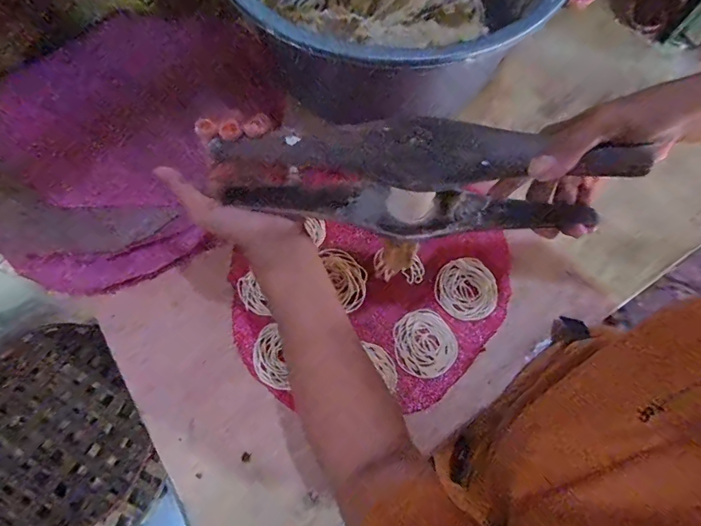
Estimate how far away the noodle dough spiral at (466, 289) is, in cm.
48.6
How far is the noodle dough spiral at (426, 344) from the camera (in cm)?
46.0
